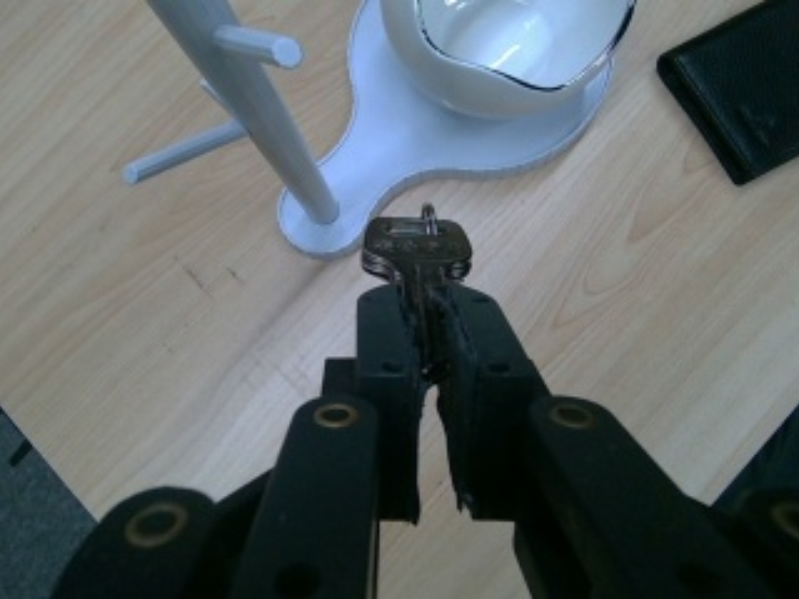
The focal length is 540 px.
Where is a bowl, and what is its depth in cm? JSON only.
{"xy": [523, 53], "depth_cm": 33.9}
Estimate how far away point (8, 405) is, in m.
0.35
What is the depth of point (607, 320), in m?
0.32
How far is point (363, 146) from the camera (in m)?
0.34
